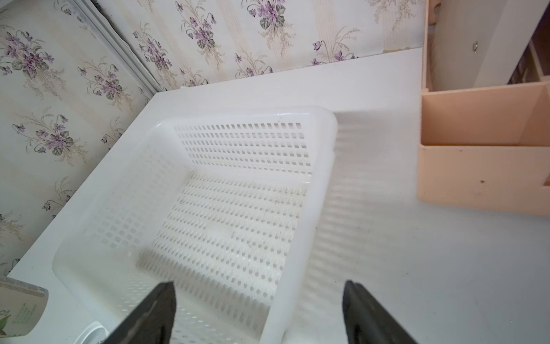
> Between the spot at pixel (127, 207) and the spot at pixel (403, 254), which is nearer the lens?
spot at pixel (403, 254)
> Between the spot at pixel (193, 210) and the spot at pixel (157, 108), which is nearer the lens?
spot at pixel (193, 210)
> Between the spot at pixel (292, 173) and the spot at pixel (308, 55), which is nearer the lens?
spot at pixel (292, 173)
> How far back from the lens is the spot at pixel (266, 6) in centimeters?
50.3
